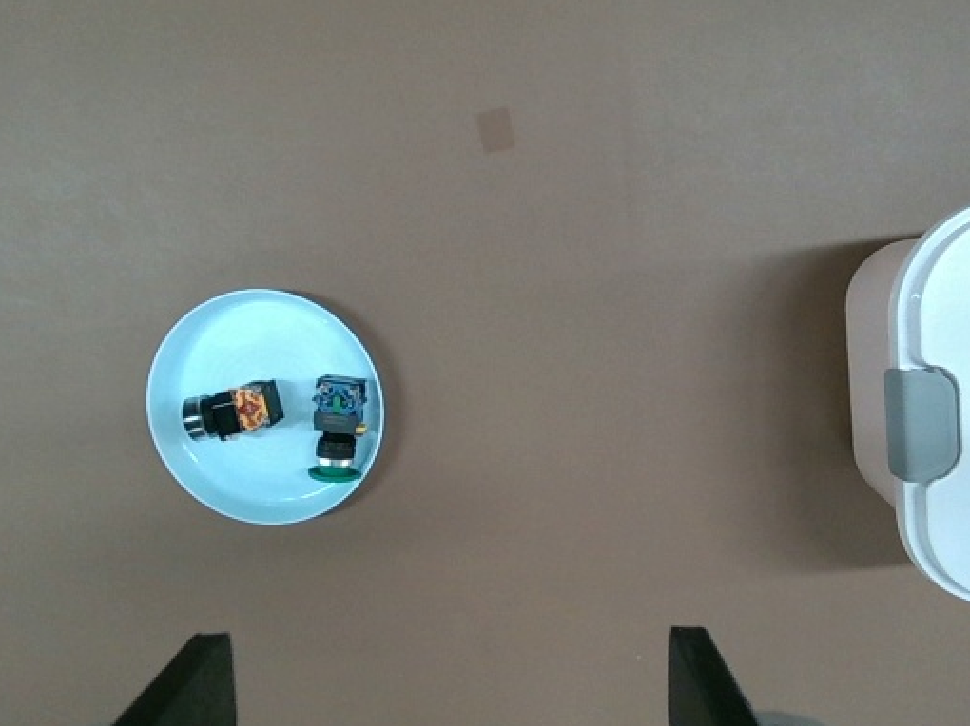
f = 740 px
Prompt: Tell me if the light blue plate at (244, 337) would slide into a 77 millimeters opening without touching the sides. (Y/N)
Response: N

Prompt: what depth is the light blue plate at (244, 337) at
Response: Roughly 569 millimeters

